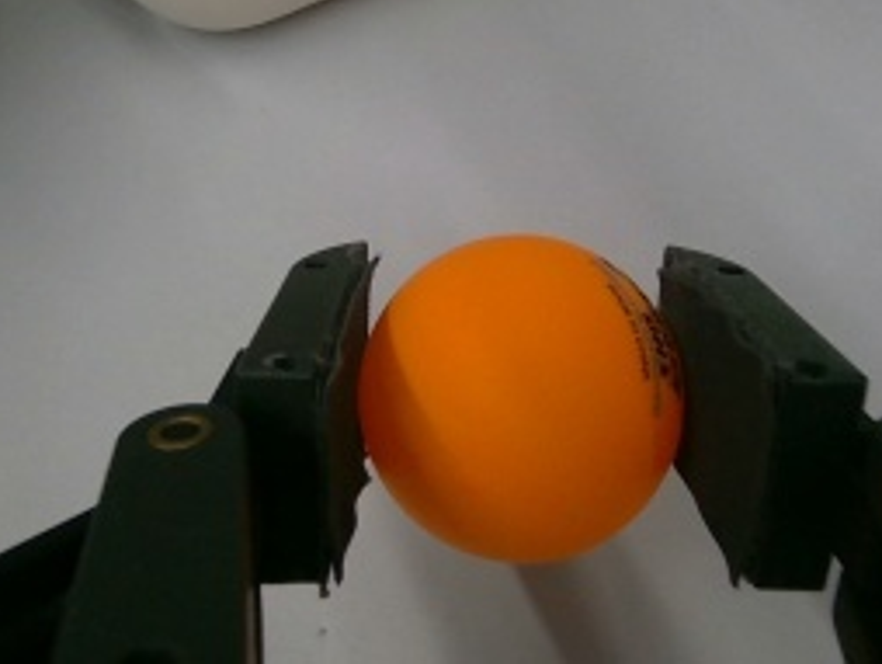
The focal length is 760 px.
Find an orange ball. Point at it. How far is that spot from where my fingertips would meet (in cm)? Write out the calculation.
Where the fingertips would meet: at (499, 290), depth ≈ 11.2 cm
Orange ball: at (519, 377), depth ≈ 6.8 cm
Forward = object depth - fingertip depth = 6.8 - 11.2 = -4.4 cm
Right of the fingertips ≈ -0.2 cm
Down from the fingertips ≈ 0.5 cm
Total distance = √(forward² + right² + down²) = √((-4.4)² + (-0.2)² + 0.5²) = 4.4 cm
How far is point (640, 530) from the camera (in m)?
0.13
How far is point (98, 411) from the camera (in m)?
0.15
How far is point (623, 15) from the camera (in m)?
0.19
